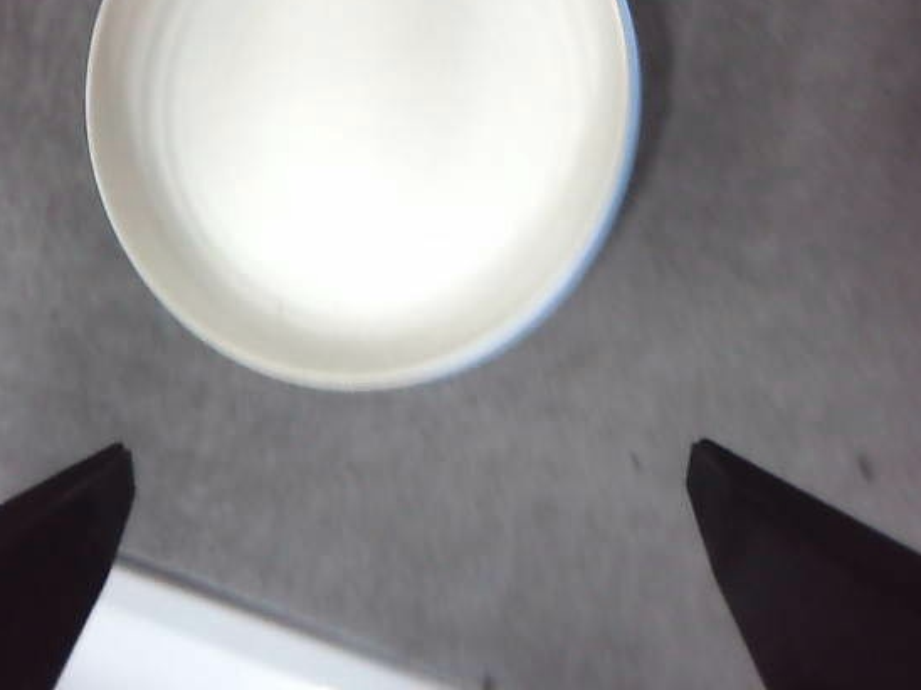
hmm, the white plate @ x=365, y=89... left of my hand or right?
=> The white plate @ x=365, y=89? left.
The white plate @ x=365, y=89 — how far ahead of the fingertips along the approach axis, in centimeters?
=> Estimated 20.3 centimeters.
